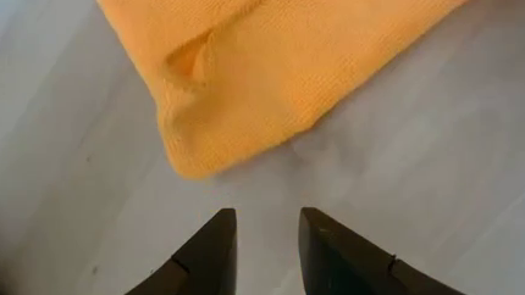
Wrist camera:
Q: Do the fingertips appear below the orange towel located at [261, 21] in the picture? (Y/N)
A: Y
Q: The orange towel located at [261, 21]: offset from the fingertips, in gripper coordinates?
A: right: 0.8 centimetres / up: 5.3 centimetres / forward: 12.2 centimetres
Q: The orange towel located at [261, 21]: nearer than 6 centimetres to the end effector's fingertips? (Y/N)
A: N
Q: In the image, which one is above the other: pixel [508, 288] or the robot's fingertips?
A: the robot's fingertips
